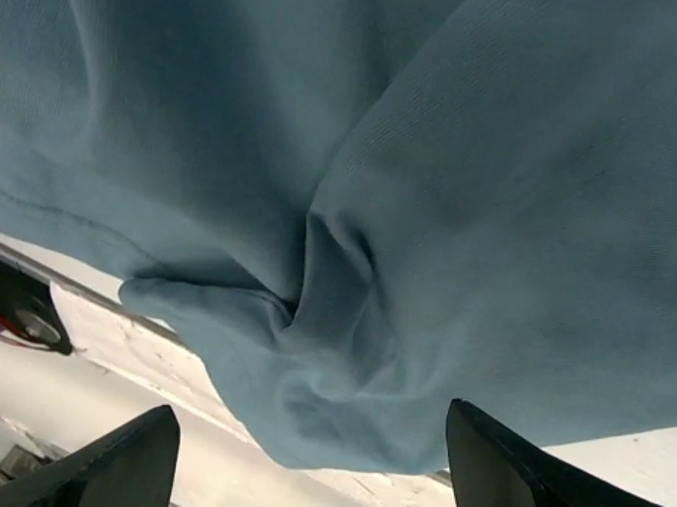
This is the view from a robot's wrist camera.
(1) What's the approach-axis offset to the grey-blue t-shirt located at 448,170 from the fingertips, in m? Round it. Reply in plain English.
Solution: The approach depth from the fingertips to the grey-blue t-shirt located at 448,170 is about 0.03 metres.
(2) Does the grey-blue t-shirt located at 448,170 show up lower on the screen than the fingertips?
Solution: No.
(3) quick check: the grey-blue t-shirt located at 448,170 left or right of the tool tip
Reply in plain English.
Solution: To bring the tool in line with the grey-blue t-shirt located at 448,170, nudge it right.
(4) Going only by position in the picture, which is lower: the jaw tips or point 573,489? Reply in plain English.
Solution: Point 573,489 is lower in the picture.
